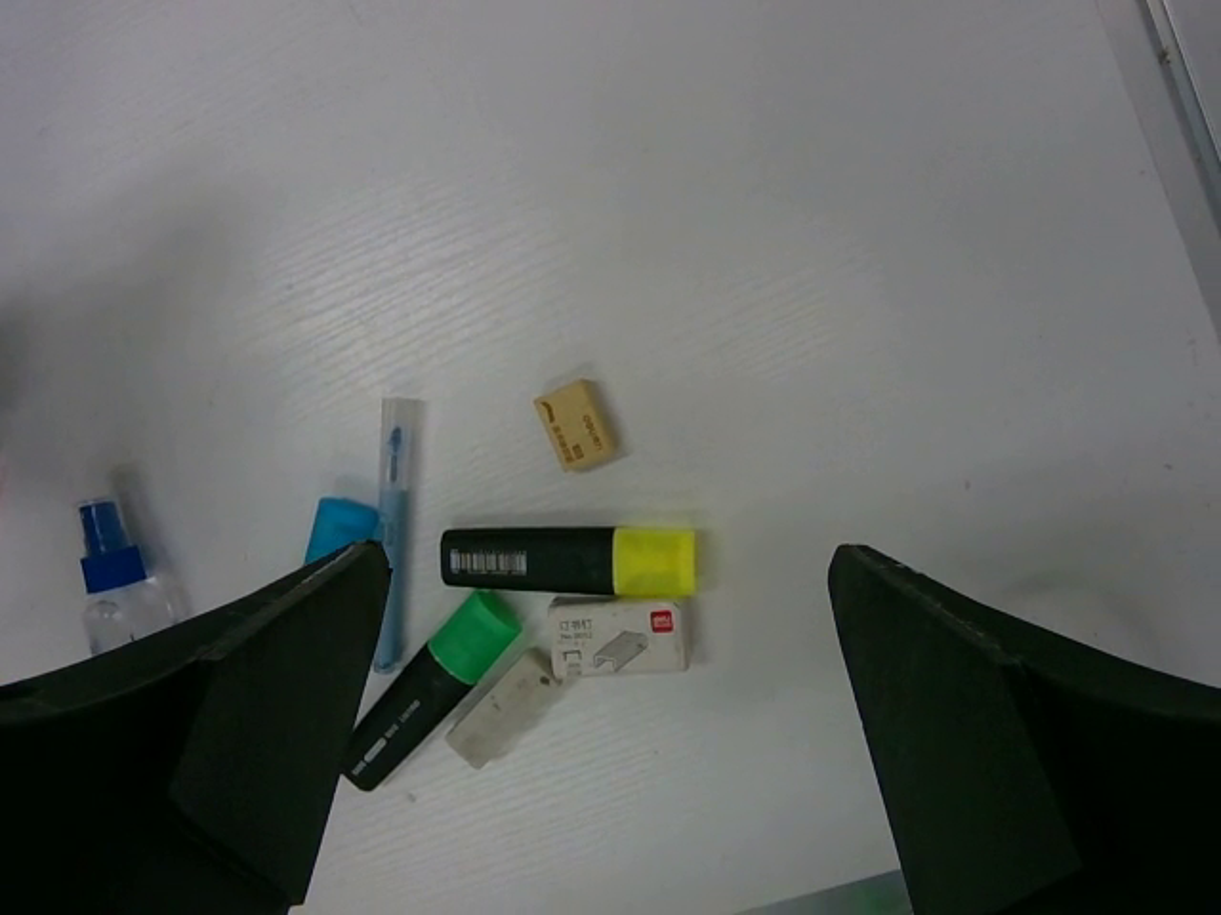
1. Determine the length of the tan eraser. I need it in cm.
3.4 centimetres
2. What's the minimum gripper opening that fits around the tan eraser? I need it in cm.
2.4 centimetres
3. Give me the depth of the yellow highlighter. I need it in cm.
29.7 centimetres
